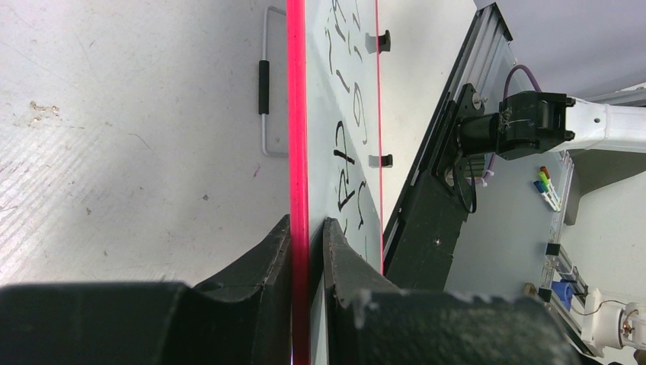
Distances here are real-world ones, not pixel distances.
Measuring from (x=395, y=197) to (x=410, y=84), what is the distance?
168 mm

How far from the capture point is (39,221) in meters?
0.222

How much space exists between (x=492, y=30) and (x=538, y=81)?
19.6 centimetres

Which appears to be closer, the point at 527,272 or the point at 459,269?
the point at 459,269

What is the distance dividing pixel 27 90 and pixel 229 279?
241 mm

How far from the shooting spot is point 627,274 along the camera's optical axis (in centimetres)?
184.2

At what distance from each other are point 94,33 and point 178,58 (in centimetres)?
6.0

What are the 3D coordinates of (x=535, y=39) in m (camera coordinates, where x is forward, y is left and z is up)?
(0.666, -0.437, 0.300)

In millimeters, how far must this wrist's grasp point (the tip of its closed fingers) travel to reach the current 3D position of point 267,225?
188

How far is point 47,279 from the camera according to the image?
0.734 feet

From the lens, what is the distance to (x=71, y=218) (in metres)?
0.232

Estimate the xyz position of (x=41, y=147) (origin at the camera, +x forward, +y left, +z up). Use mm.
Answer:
(223, 192, 27)

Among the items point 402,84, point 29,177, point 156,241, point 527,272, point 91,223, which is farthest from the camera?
point 527,272

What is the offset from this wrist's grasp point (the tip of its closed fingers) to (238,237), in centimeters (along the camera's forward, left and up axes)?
(16.1, 7.3, -3.1)

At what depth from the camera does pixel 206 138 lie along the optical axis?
29.4cm

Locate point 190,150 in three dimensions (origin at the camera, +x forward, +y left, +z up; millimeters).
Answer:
(285, 113, 31)

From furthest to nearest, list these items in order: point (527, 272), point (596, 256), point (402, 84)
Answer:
1. point (596, 256)
2. point (527, 272)
3. point (402, 84)

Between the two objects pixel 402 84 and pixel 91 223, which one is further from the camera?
pixel 402 84

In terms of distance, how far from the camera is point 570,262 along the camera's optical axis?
0.839 meters

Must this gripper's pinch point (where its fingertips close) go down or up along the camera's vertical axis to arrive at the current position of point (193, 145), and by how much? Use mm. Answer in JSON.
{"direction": "up", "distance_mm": 53}

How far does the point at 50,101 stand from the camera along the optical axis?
22.7 centimetres

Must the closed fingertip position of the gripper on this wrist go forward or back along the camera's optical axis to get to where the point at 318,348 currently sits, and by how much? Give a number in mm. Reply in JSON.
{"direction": "back", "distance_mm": 34}

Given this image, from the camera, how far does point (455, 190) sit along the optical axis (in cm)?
53.3

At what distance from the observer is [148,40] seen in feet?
0.873

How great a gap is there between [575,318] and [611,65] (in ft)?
2.100

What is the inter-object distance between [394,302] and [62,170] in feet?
0.901

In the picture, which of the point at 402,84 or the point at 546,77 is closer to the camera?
the point at 402,84
